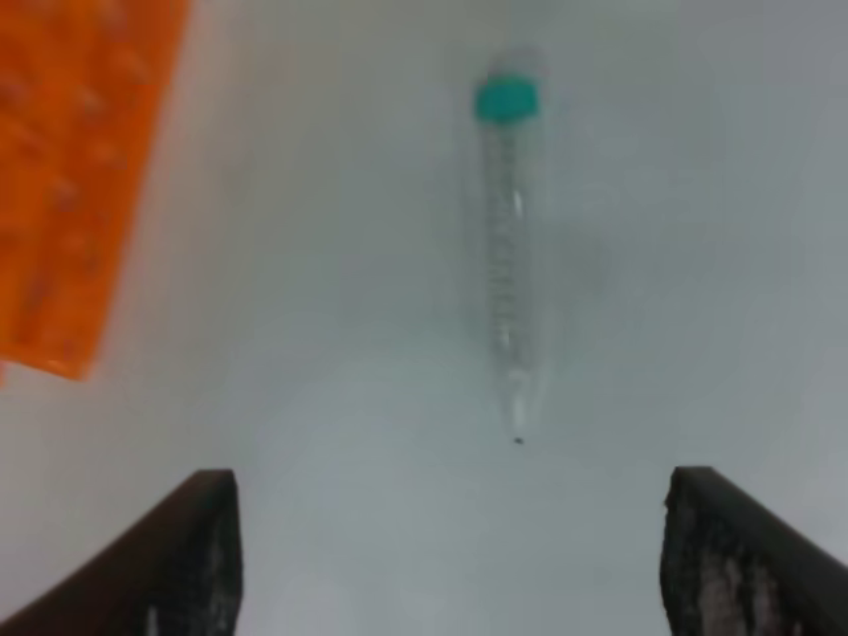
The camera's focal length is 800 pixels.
1. Looking at this photo, what's the depth of the orange test tube rack seen at (x=78, y=172)? Give it in centimetres.
27.1 centimetres
2. What left-right and up-down translation of the end effector aligns it with the orange test tube rack seen at (x=78, y=172), leaving depth alone? Give it in centimetres.
left by 11.9 centimetres, then up by 1.7 centimetres
